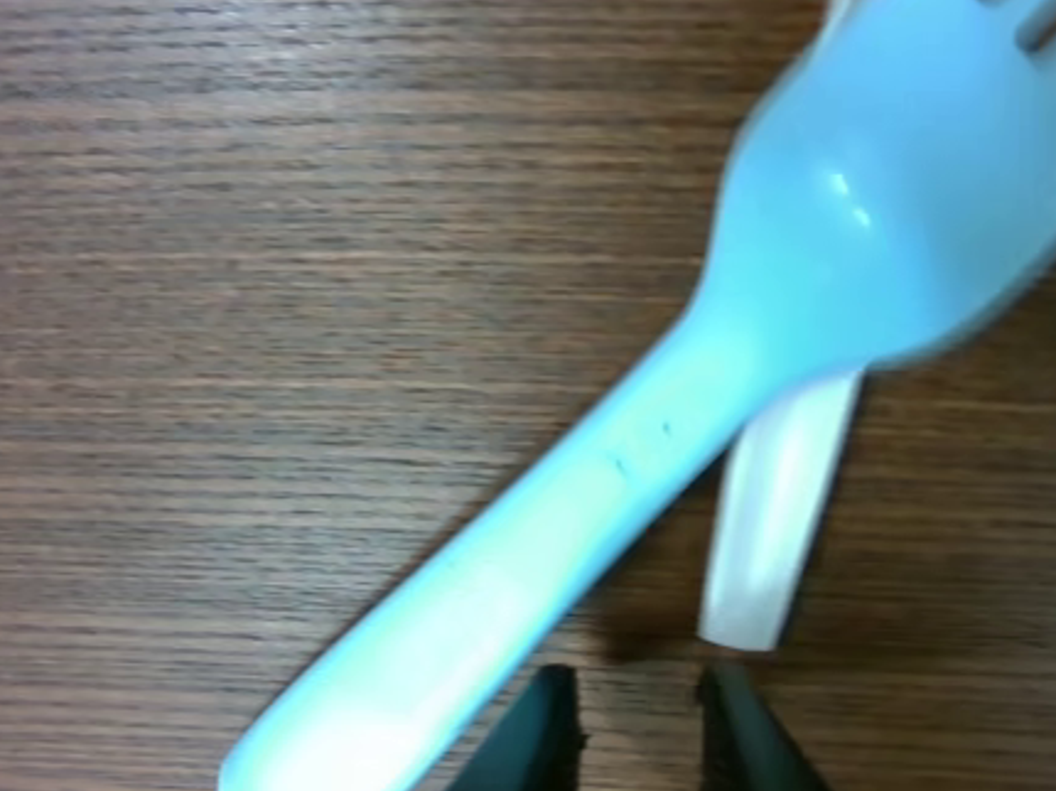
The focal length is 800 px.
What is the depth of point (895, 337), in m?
0.080
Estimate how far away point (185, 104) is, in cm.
8.4
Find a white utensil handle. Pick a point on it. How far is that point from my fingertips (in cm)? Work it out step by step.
Where the fingertips would meet: at (639, 704), depth ≈ 9.5 cm
White utensil handle: at (337, 750), depth ≈ 10.1 cm
Forward = object depth - fingertip depth = 10.1 - 9.5 = 0.6 cm
Right of the fingertips ≈ -3.8 cm
Down from the fingertips ≈ 0.8 cm
Straight-line distance = sqrt(forward^2 + right^2 + down^2) = sqrt(0.6^2 + (-3.8)^2 + 0.8^2) = 3.9 cm
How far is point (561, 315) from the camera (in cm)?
8.9
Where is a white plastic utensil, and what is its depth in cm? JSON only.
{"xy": [931, 158], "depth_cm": 7.1}
